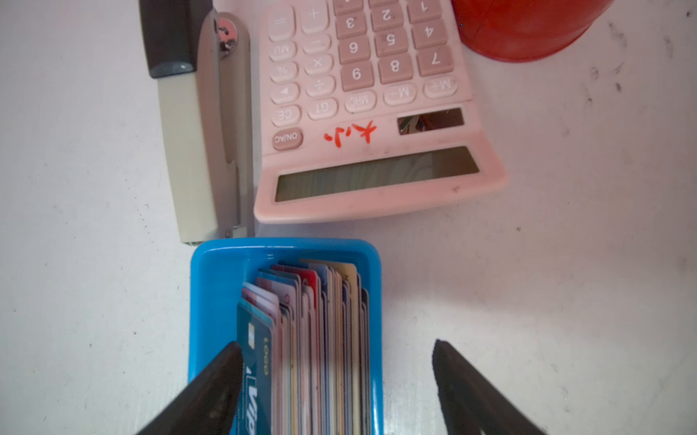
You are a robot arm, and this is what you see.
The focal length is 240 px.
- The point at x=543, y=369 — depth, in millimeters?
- approximately 135 mm
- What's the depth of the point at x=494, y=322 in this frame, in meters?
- approximately 0.140 m
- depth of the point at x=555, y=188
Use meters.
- approximately 0.141 m
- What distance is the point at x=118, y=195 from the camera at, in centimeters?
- approximately 18.0 cm
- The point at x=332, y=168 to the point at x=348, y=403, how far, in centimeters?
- approximately 10.3 cm
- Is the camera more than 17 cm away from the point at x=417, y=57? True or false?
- false
